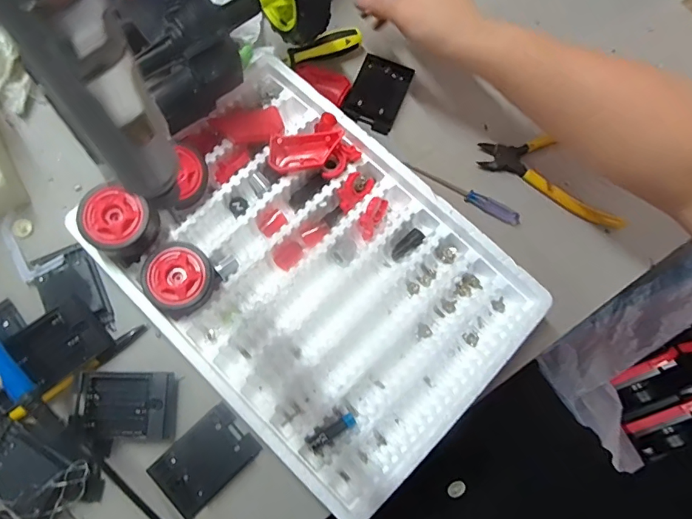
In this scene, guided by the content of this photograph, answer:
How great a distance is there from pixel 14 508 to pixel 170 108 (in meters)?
0.336

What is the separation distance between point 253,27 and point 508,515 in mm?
526

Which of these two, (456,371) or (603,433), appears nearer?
(456,371)

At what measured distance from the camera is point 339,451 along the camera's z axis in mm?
346

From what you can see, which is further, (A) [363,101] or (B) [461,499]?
(A) [363,101]

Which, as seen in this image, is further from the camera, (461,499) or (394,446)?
(461,499)

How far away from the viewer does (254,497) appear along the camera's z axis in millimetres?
346

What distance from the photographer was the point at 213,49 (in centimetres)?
34.6

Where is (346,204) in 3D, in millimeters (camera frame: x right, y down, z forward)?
(-2, -49, 407)

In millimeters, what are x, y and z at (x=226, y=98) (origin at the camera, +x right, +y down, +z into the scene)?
(-117, -155, 421)

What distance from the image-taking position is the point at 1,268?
0.383 metres

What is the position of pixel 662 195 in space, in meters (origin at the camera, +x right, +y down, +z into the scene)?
(0.229, -0.046, 0.368)

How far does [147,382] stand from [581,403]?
1.827ft

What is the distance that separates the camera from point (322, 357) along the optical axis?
0.364 meters

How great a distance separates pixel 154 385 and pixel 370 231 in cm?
23.1

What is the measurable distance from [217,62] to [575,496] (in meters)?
0.493

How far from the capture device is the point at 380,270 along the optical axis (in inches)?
16.30

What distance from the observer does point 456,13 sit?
15.45 inches

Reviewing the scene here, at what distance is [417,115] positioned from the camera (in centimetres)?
48.1

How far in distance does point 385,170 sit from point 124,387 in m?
0.299

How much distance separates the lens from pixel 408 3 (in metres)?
0.403

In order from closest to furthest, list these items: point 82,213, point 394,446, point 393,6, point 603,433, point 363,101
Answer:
point 82,213, point 394,446, point 393,6, point 363,101, point 603,433

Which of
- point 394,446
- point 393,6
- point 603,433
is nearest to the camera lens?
point 394,446
